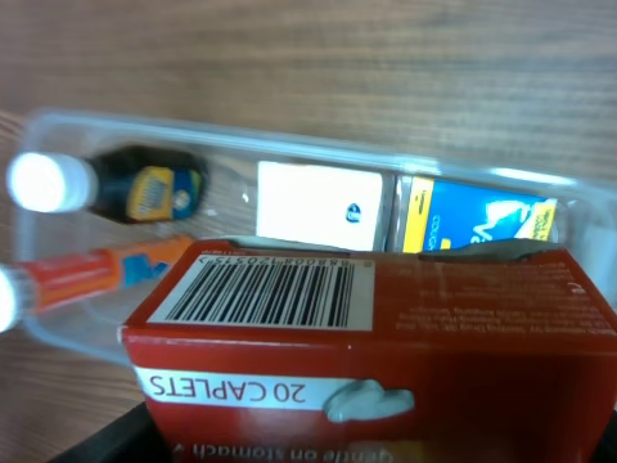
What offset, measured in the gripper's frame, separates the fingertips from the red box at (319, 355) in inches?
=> left by 0.2 / up by 1.3 / back by 1.2
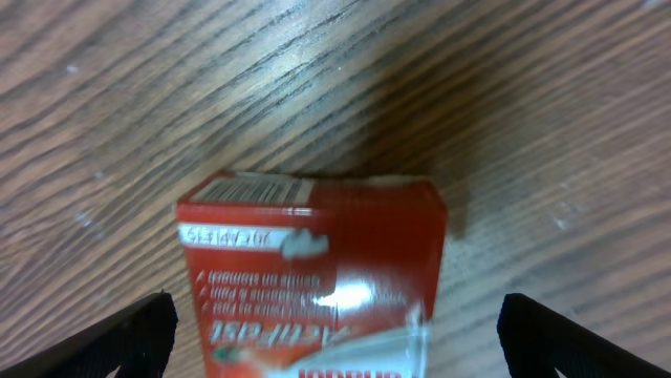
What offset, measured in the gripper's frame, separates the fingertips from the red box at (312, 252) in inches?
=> left by 0.2 / up by 0.8 / forward by 0.0
